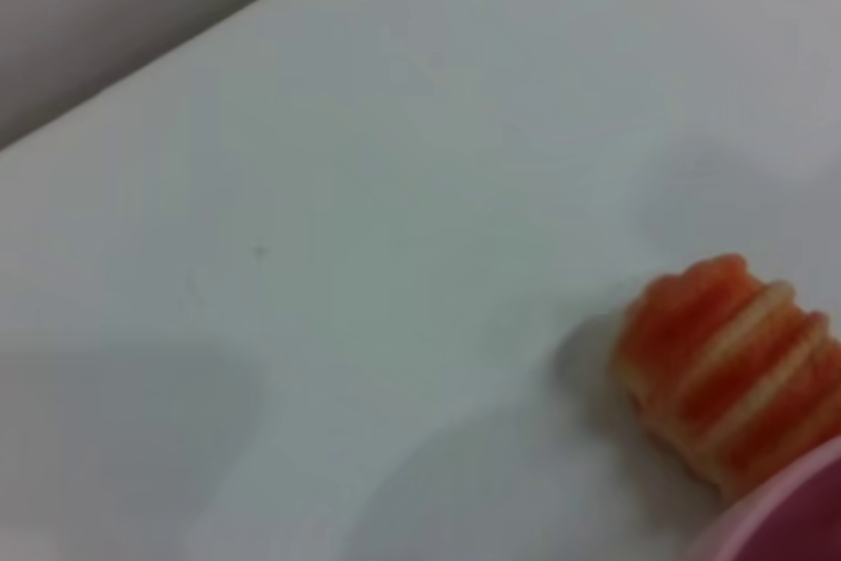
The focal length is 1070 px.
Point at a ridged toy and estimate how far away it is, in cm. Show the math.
Location: (748, 376)
Edge pixels: (673, 449), (806, 310)
Size in pixels = √((806 − 673)² + (449 − 310)²) = 192 px
Physical size ≈ 5.4 cm
Distance from the camera = focal length × physical size ÷ size in pixels = 1070 × 5.4 ÷ 192 = 30.1 cm
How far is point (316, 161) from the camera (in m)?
0.36
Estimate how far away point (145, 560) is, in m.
0.29
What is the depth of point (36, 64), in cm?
37.6
